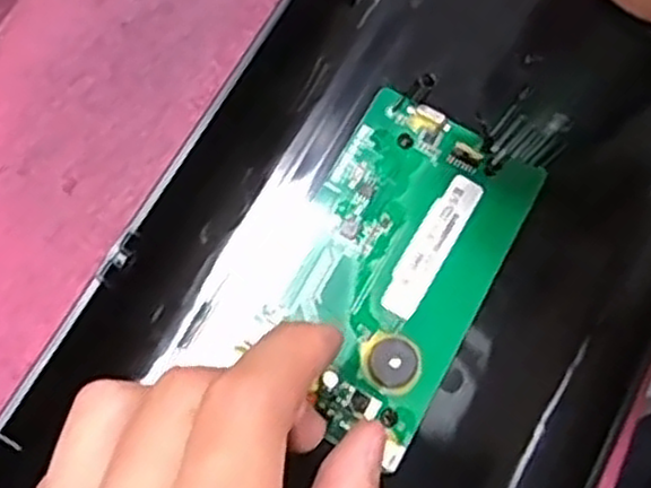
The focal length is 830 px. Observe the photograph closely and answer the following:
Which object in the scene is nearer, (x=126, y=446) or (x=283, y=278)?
(x=126, y=446)

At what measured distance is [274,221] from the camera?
0.26 metres

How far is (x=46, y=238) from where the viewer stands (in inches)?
10.12

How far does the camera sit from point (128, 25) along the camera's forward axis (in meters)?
0.28

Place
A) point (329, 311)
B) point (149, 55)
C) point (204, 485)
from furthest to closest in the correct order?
point (149, 55) → point (329, 311) → point (204, 485)

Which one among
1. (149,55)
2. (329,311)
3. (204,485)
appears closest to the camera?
(204,485)

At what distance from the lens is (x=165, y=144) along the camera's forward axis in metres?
0.27

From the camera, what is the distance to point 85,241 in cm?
25.8

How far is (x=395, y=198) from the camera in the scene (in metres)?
0.26

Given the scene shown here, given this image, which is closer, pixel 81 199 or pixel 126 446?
pixel 126 446

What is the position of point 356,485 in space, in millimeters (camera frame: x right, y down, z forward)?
(7, 54, 190)

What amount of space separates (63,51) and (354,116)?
10.2 centimetres

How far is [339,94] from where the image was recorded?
0.873 feet

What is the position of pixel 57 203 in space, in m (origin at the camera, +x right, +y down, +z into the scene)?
(-0.086, -0.013, 0.260)

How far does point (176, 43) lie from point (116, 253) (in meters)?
0.10

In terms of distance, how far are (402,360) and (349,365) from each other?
0.054 ft

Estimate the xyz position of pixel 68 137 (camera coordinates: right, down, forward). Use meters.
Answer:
(-0.085, -0.035, 0.267)

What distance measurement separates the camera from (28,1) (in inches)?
11.02

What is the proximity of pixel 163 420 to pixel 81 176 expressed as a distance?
0.398ft

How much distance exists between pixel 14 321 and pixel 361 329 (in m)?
0.11

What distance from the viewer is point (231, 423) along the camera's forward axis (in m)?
0.16

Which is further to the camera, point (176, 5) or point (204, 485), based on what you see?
point (176, 5)

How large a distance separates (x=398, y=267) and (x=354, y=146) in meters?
0.04
